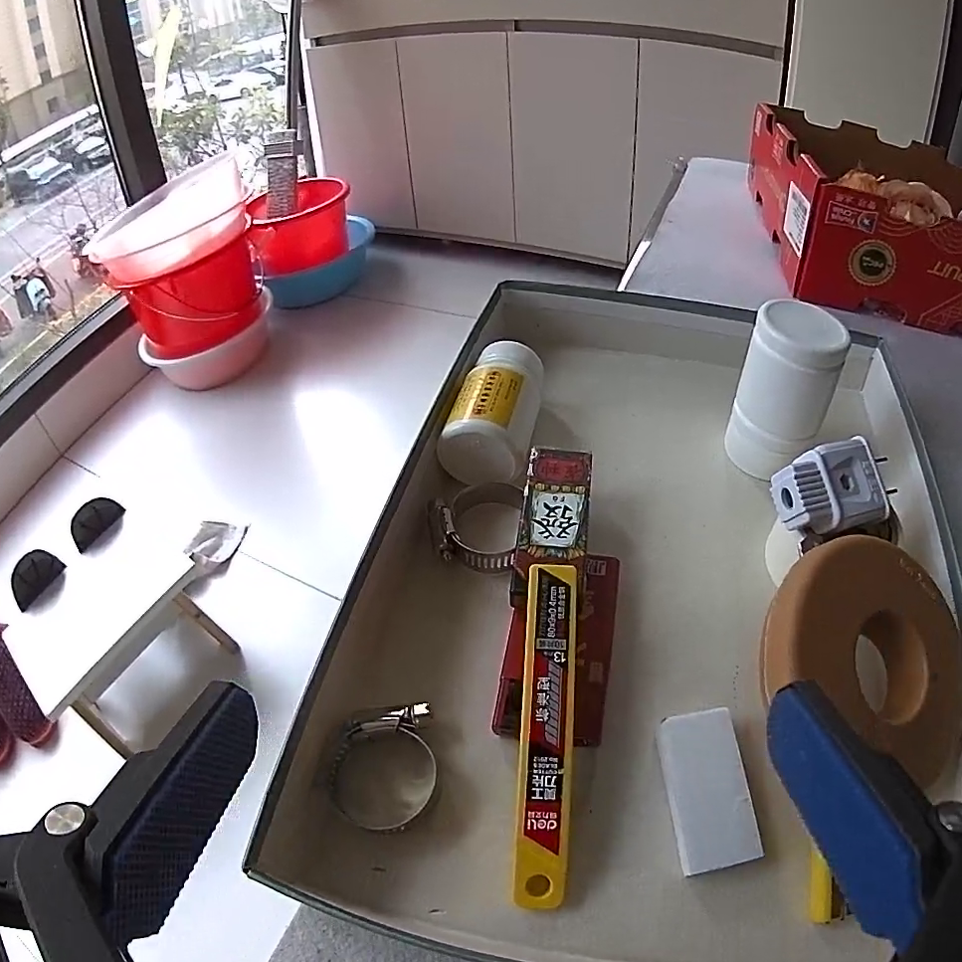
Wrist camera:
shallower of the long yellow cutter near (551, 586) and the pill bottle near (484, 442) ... the long yellow cutter
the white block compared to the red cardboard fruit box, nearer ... the white block
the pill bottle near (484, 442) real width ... 3.3cm
